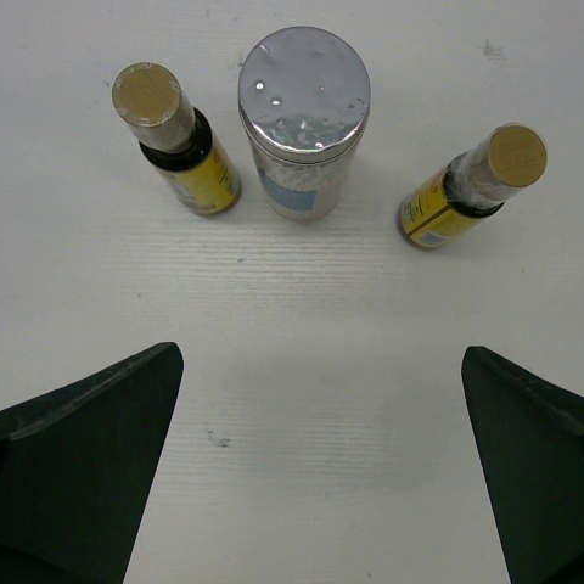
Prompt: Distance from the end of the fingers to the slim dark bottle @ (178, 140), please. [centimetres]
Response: Around 12.6 cm to the slim dark bottle @ (178, 140).

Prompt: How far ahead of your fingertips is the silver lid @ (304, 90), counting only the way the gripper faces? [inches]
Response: 4.4 in in the pointing direction.

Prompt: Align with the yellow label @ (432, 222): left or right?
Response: My answer: right.

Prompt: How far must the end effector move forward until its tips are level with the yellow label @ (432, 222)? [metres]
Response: Estimated 0.137 m.

